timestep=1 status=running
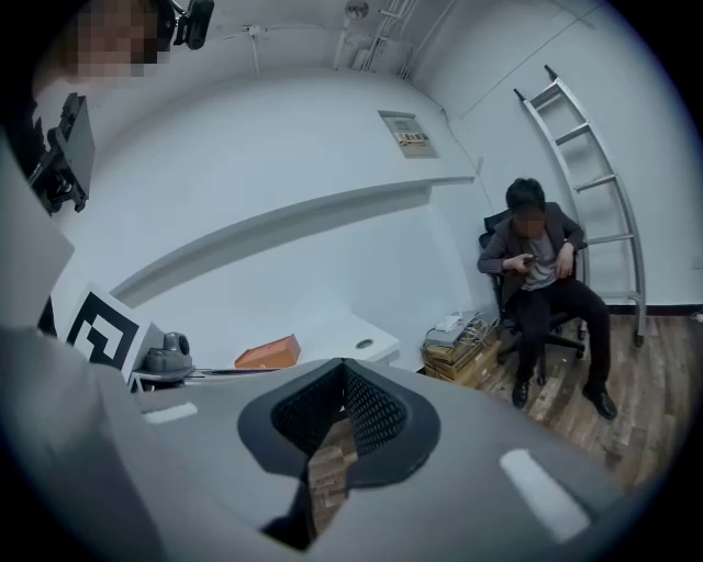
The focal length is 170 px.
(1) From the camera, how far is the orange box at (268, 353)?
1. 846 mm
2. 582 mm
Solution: 2. 582 mm
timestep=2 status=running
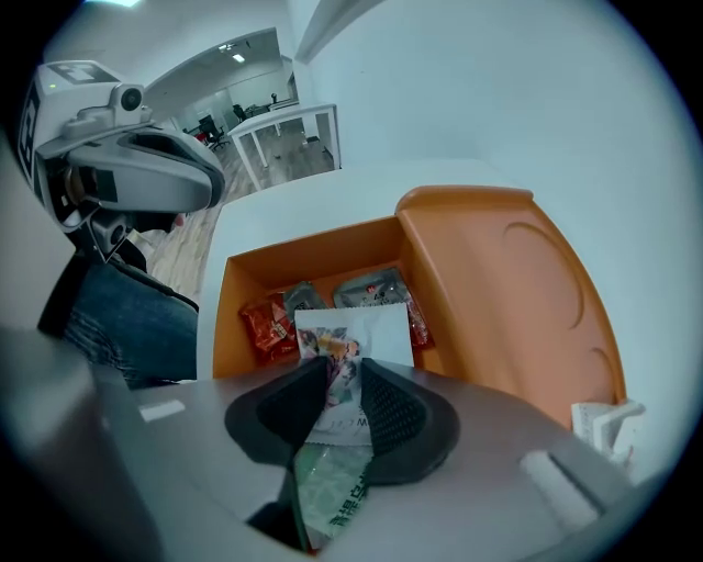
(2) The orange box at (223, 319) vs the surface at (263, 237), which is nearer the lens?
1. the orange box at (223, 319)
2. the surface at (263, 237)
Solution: 1. the orange box at (223, 319)
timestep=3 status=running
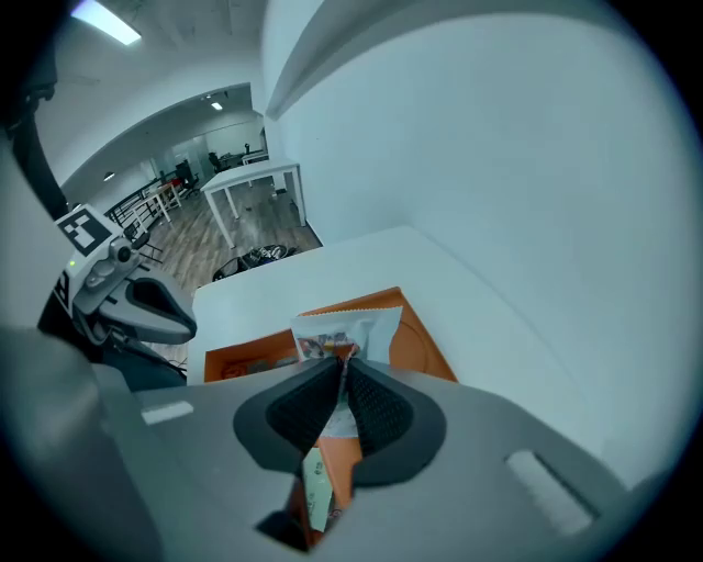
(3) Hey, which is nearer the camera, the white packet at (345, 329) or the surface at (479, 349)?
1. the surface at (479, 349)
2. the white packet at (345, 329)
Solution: 2. the white packet at (345, 329)
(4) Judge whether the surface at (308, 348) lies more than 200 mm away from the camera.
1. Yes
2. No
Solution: 2. No
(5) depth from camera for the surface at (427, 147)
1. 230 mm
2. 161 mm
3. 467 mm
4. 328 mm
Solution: 4. 328 mm
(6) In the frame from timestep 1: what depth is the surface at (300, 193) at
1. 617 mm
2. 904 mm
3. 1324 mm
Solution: 2. 904 mm
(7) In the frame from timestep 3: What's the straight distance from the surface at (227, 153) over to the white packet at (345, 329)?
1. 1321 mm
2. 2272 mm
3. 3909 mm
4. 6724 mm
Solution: 4. 6724 mm
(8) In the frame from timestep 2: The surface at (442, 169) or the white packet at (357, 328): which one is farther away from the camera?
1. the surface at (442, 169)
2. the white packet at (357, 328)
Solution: 1. the surface at (442, 169)
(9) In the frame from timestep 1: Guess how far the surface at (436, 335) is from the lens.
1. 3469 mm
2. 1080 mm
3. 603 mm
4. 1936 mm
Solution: 2. 1080 mm
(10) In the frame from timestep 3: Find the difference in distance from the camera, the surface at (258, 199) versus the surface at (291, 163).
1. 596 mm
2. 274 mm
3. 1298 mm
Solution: 3. 1298 mm
